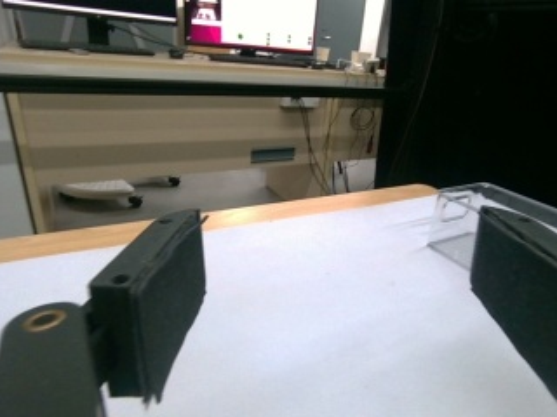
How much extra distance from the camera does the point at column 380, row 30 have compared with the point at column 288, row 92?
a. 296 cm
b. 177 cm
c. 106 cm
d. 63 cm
a
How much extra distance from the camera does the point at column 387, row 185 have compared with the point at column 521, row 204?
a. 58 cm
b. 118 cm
b
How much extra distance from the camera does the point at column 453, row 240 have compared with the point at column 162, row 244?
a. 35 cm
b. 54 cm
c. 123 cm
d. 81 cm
a
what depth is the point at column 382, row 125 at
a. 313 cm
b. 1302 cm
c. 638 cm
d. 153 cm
d
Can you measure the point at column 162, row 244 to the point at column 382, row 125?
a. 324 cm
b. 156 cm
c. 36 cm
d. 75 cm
b
